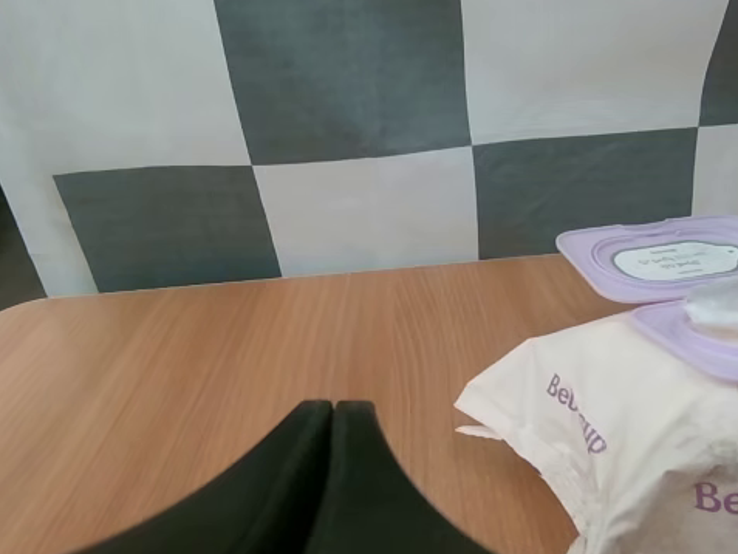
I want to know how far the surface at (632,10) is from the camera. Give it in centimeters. 35.1 centimeters.
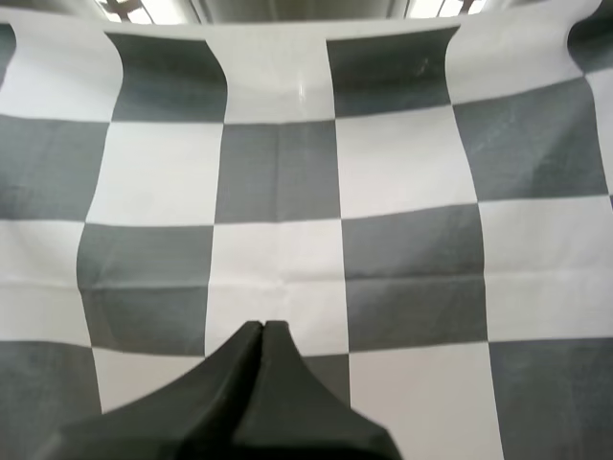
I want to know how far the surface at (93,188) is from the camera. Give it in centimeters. 48.0 centimeters.
